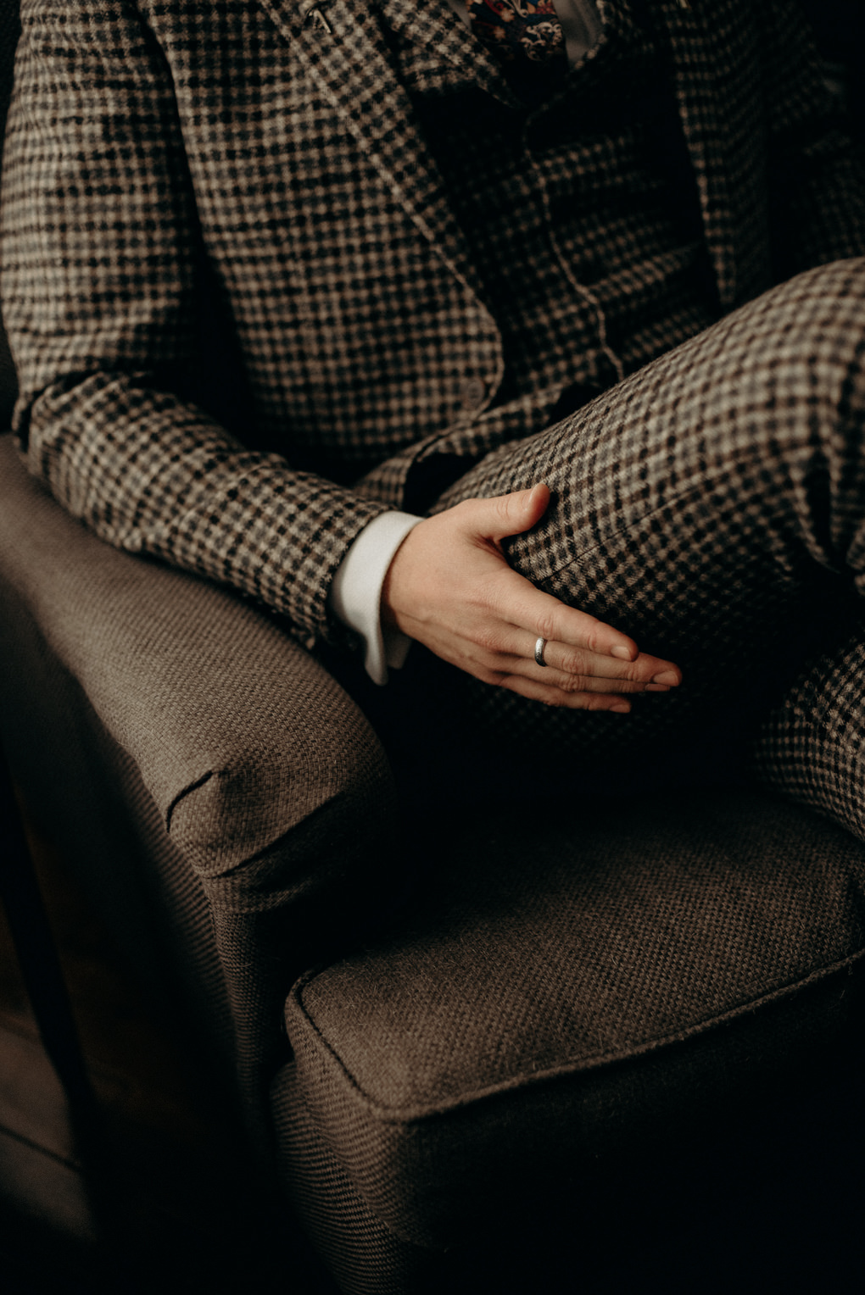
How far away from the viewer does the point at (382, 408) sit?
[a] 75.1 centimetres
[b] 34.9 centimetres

a

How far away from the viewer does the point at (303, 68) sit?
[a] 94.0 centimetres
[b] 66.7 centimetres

b

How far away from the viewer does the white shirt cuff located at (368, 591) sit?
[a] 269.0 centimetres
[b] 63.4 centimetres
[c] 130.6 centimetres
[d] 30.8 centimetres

b

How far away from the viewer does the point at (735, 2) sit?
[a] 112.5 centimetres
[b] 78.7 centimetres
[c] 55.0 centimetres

b

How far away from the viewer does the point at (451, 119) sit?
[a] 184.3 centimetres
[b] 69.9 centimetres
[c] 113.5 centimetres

b

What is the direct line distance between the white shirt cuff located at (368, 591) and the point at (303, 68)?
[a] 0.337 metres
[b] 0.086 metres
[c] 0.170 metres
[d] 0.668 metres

a

